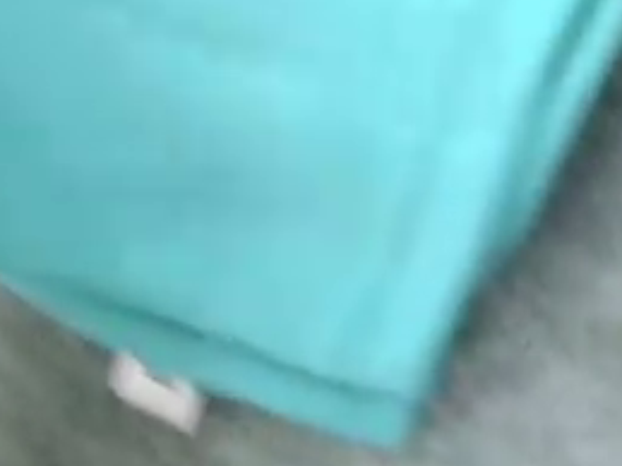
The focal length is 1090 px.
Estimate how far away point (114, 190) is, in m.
0.185
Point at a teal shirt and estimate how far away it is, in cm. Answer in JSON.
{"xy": [111, 34], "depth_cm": 17.8}
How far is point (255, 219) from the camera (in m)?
0.183
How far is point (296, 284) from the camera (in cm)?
18.4
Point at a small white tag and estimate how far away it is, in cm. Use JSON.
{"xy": [152, 392], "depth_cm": 19.3}
